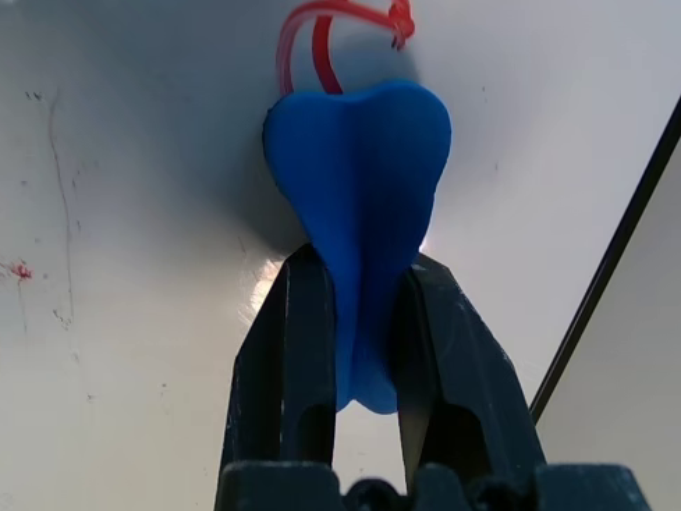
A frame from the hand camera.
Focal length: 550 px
the spot at (493, 269) vs the eraser seen at (361, 191), which is further away
The spot at (493, 269).
Let me know the depth of the red looped scribble seen at (346, 9).
111 millimeters.
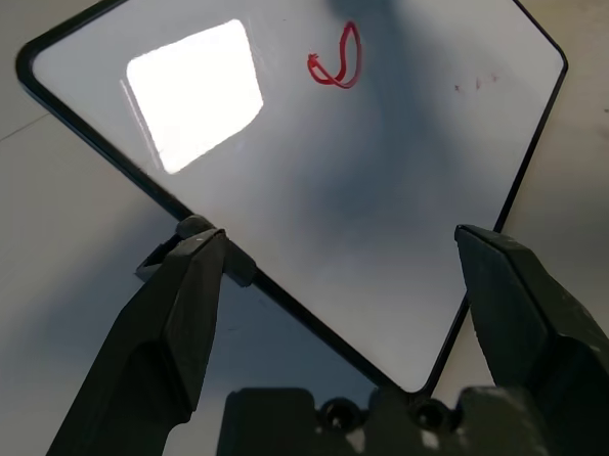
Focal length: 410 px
the spot at (193, 127) vs the spot at (467, 145), which is further away
The spot at (467, 145).
Let me know the depth of the spot at (440, 19).
259 millimeters.
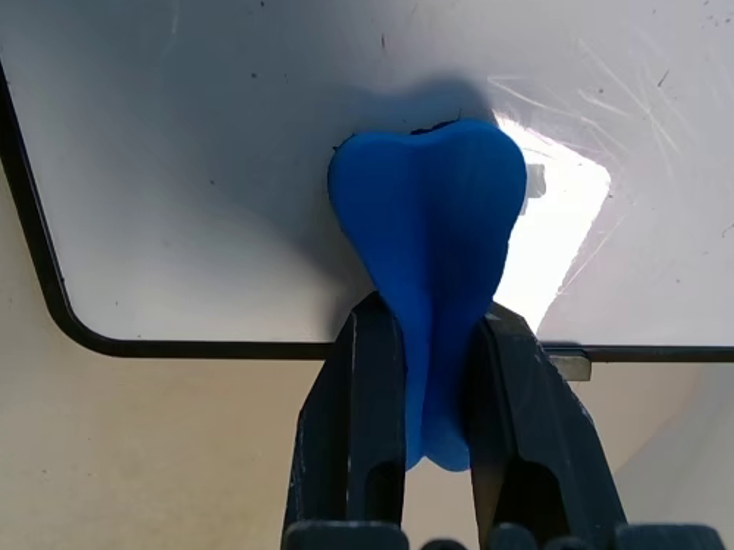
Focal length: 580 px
the blue eraser seen at (430, 207) vs the spot at (608, 502), which is further away
The blue eraser seen at (430, 207).
Let me know the depth of the spot at (104, 0).
98 millimeters.
